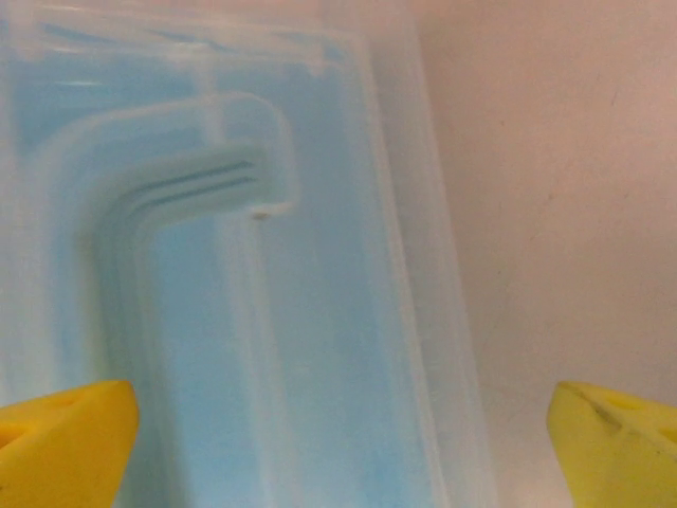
What's the distance from my viewpoint to the surface at (486, 381)? Roughly is fine. Answer in a sentence. -> I'd say 176 mm.
Could you check if the surface at (586, 107) is closer to the camera than 74 mm? -> No.
What depth would a depth sensor at the camera report for the surface at (453, 253)? Roughly is fine. Tell me briefly. -> Somewhere near 180 mm.
Is the surface at (581, 251) or the surface at (406, 72) the nearer one? Answer in a sentence. -> The surface at (581, 251) is nearer.
300 mm — is the surface at (419, 34) closer than that to the camera? -> Yes.
What depth would a depth sensor at the camera report for the surface at (488, 388)? Roughly is fine. Tell me briefly. -> Close to 176 mm.
